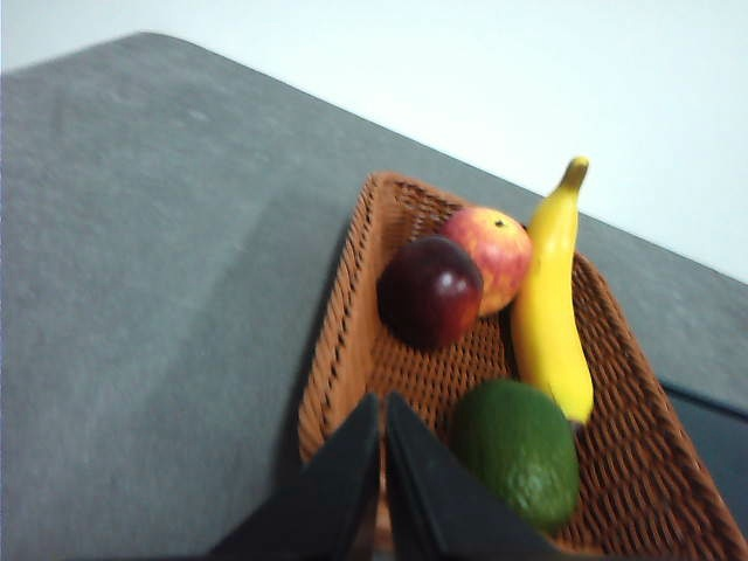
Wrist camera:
Q: how much left or right till im lined up with the wicker basket near <340, 352>
A: Left 1.8 cm
Q: left or right for the banana near <548, 309>
A: Right
Q: Measured only along the gripper's pointing direction, how far away from the fingertips is the banana near <548, 309>?
A: 21.7 cm
